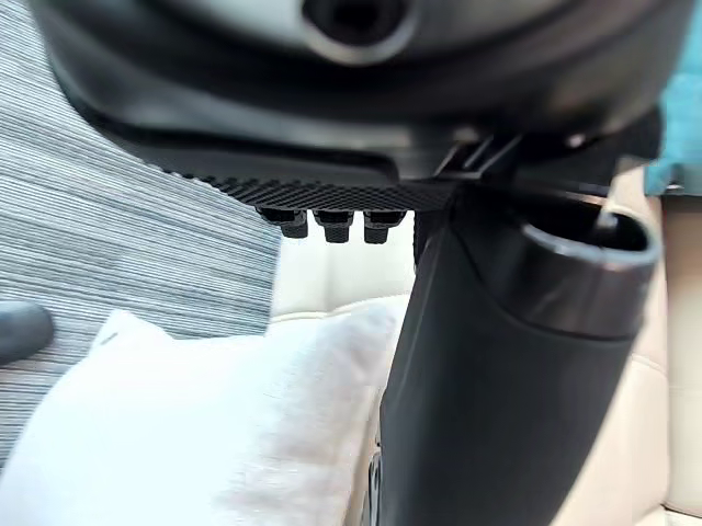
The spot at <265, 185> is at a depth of 0.070 meters.
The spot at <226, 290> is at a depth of 0.611 meters.
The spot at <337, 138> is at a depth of 0.051 meters.
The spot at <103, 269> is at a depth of 0.497 meters.
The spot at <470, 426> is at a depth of 0.060 meters.
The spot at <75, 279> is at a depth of 0.471 meters.
